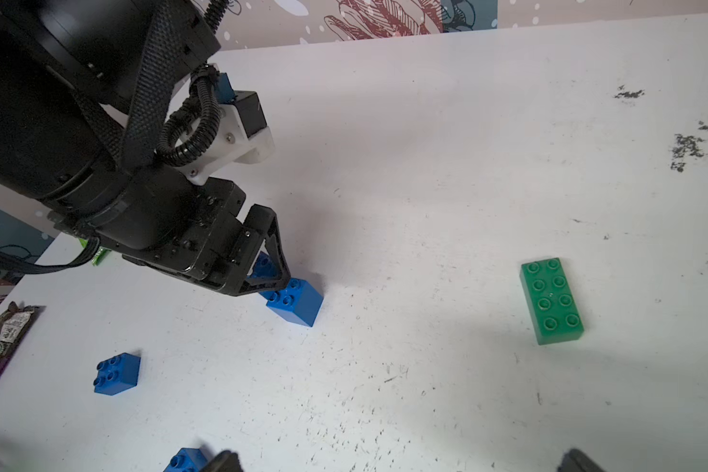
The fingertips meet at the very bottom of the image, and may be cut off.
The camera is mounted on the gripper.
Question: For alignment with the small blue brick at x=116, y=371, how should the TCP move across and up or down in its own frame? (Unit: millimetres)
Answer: left: 299 millimetres, then down: 140 millimetres

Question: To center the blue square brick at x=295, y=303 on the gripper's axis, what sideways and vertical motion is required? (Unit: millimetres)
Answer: left: 100 millimetres, then down: 63 millimetres

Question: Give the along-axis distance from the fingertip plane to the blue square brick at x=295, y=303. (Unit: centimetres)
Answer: 19.9 centimetres

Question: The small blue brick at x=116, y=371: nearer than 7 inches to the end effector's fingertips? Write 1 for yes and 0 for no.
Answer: 0

